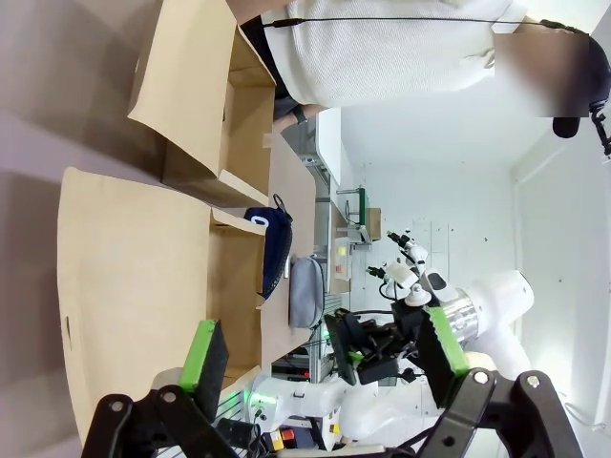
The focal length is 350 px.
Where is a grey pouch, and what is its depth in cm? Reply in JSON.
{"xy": [306, 298], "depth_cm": 99.8}
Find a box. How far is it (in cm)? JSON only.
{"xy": [204, 88], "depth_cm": 35.6}
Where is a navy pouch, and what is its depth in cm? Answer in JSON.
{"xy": [277, 218], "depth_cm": 73.8}
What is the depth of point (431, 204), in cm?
347.0
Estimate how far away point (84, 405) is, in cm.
19.6
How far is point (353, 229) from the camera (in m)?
2.43
